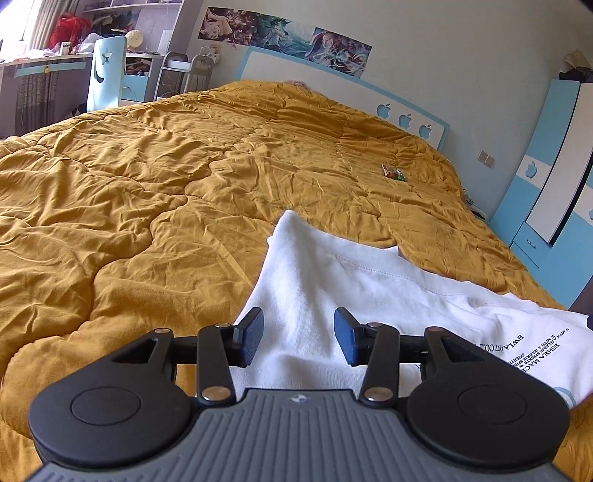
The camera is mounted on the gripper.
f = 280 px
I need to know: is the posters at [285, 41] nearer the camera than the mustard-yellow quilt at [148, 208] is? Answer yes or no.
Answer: no
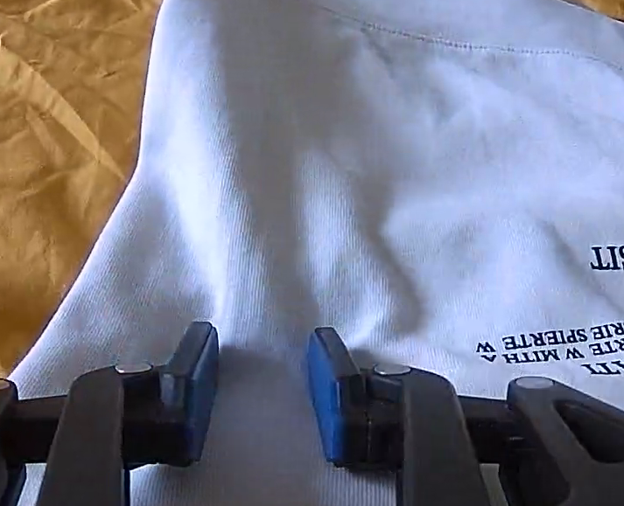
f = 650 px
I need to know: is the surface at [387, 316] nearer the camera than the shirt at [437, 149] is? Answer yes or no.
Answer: yes
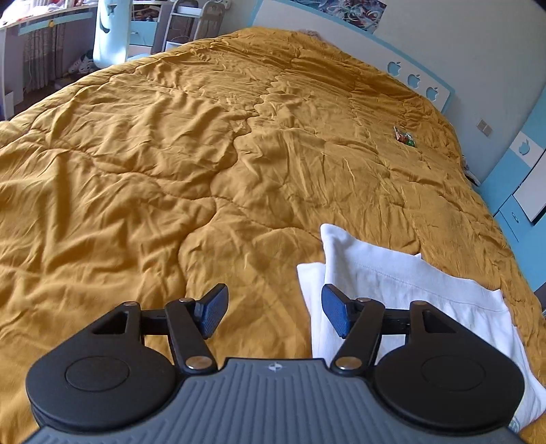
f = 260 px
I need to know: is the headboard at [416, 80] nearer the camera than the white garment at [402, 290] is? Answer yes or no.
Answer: no
